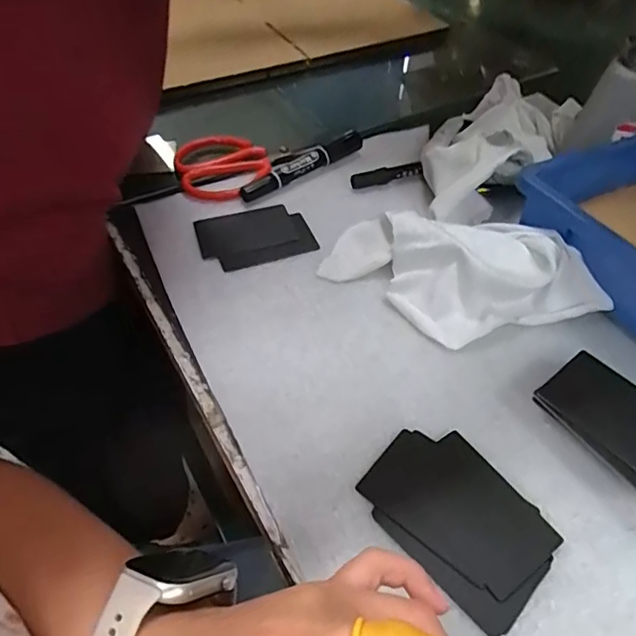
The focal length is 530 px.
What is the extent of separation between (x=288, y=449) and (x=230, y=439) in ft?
0.126

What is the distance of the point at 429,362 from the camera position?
37.6 cm

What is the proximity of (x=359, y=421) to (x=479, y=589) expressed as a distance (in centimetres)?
11.6

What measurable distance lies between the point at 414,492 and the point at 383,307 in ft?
0.485

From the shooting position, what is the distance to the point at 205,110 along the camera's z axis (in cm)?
60.7

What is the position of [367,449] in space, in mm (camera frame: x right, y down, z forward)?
(31, 82, 330)

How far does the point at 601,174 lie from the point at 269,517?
0.394 m

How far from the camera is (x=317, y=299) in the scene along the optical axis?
16.36 inches

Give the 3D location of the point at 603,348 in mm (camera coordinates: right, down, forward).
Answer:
(206, 22, 381)

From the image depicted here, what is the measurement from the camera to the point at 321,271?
433 mm

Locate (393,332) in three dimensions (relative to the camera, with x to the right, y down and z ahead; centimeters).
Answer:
(5.6, 1.1, 39.3)

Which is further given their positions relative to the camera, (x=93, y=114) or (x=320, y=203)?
(x=320, y=203)

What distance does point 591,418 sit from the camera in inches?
12.78

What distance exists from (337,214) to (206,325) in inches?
6.41

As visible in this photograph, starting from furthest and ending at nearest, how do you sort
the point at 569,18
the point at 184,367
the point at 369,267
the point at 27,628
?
the point at 569,18 → the point at 369,267 → the point at 184,367 → the point at 27,628

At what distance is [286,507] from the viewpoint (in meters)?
0.307

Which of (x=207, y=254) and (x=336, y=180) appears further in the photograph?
(x=336, y=180)

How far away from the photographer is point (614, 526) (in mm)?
301

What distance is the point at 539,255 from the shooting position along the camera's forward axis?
0.398 meters

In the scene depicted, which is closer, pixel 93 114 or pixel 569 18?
pixel 93 114

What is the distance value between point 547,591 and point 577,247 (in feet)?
0.784

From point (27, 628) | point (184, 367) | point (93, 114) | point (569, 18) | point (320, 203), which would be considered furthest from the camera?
point (569, 18)

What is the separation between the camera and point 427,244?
1.318ft
